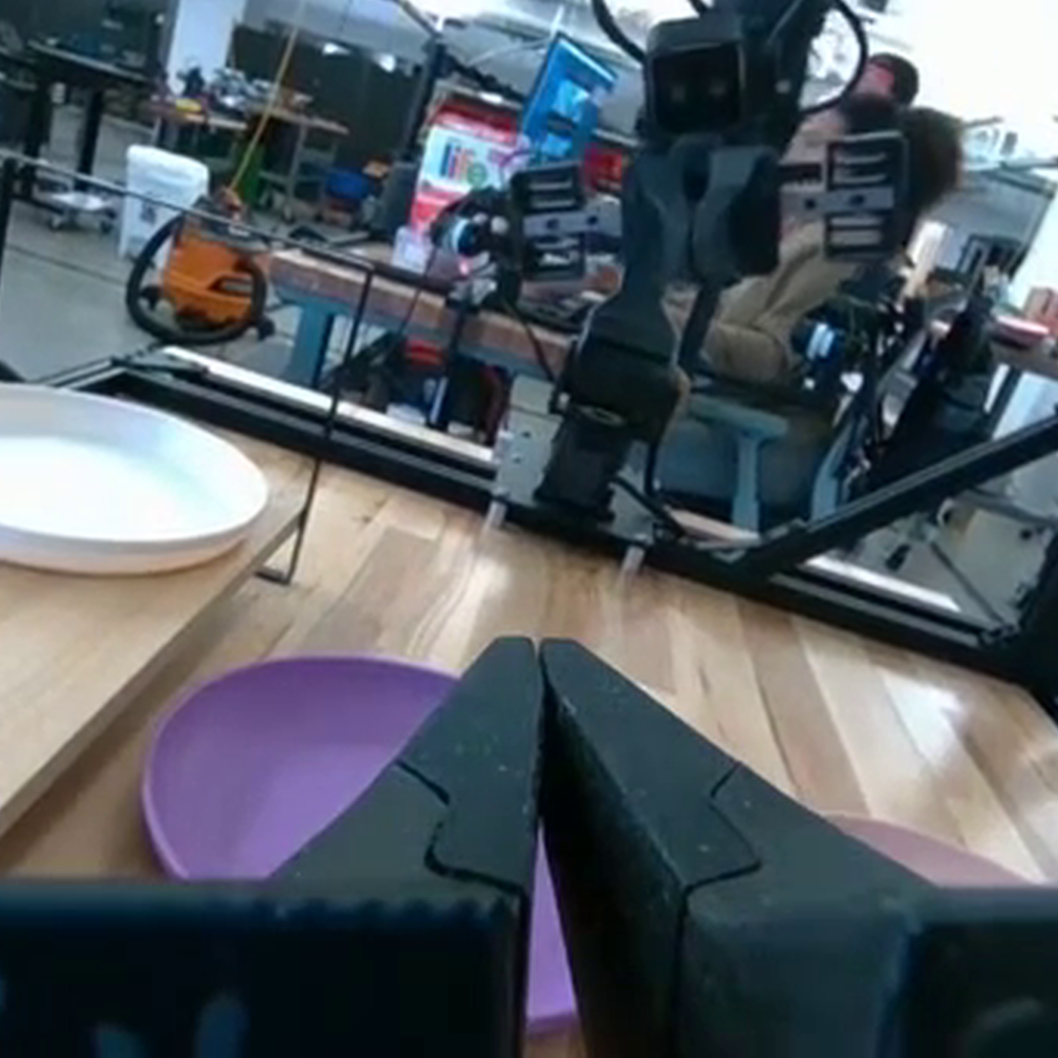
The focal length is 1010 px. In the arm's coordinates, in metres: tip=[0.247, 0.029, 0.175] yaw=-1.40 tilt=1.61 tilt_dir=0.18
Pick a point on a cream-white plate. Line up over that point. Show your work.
Cream-white plate: at (54, 481)
Where the gripper would land: below the picture
Gap right in the picture ≈ -0.179 m
Gap up in the picture ≈ 0.373 m
Picture right, in the arm's axes = (cos(yaw), sin(yaw)) = (cos(-1.40), sin(-1.40)) = (0.170, -0.985)
Picture up, in the arm's axes = (-sin(yaw), cos(yaw)) = (0.985, 0.170)
Move = gap right × picture right + gap up × picture up = -0.179 × (0.170, -0.985) + 0.373 × (0.985, 0.170) = (0.337, 0.240) m
Goal = tip + move = (0.247, 0.029) + (0.337, 0.240) = (0.584, 0.269) m
Length of the move = √(0.337² + 0.240²) = 0.414 m
Already lined up (within 0.02 m)? 0.414 ≥ 0.02, so no
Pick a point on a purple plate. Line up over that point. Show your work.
Purple plate: at (279, 737)
Where the gripper would land: below the picture
Gap right in the picture ≈ -0.038 m
Gap up in the picture ≈ 0.262 m
Picture right, in the arm's axes = (cos(yaw), sin(yaw)) = (cos(-1.40), sin(-1.40)) = (0.170, -0.985)
Picture up, in the arm's axes = (-sin(yaw), cos(yaw)) = (0.985, 0.170)
Move = gap right × picture right + gap up × picture up = -0.038 × (0.170, -0.985) + 0.262 × (0.985, 0.170) = (0.252, 0.082) m
Goal = tip + move = (0.247, 0.029) + (0.252, 0.082) = (0.499, 0.111) m
Length of the move = √(0.252² + 0.082²) = 0.265 m
Already lined up (within 0.02 m)? 0.265 ≥ 0.02, so no
